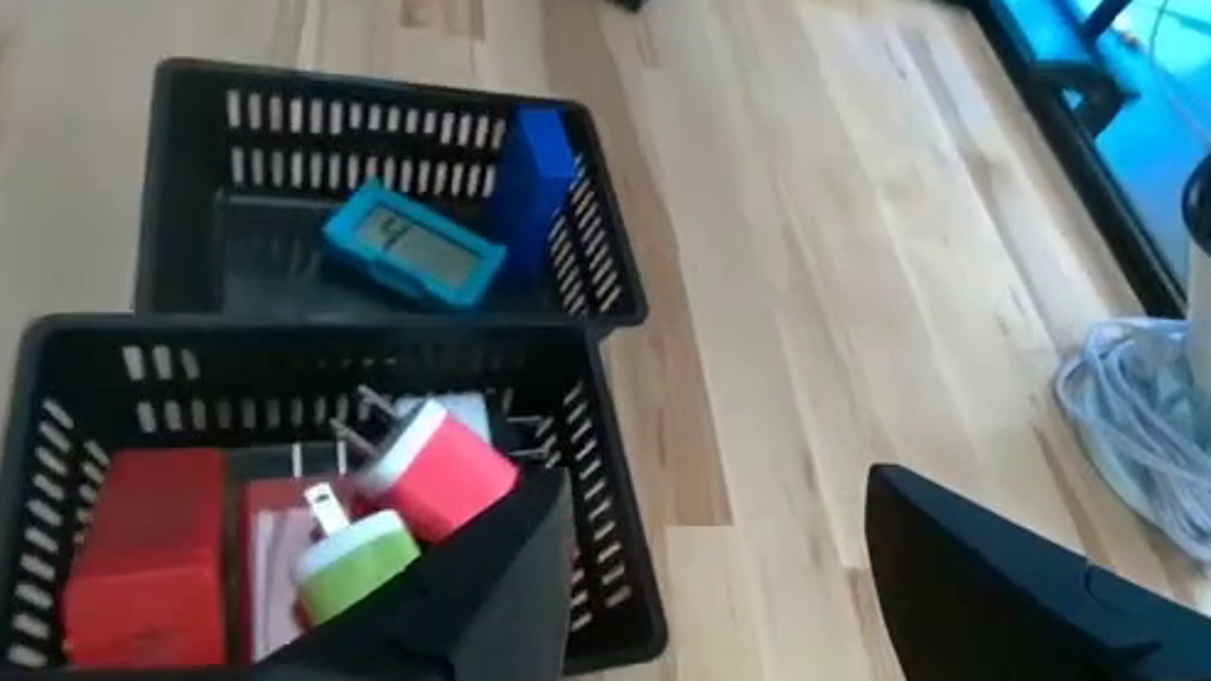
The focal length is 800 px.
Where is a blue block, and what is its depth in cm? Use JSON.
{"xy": [536, 170], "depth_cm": 28.5}
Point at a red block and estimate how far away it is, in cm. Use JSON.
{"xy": [143, 591], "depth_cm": 16.9}
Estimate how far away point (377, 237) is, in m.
0.301
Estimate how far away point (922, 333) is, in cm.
40.5
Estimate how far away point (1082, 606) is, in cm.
6.7
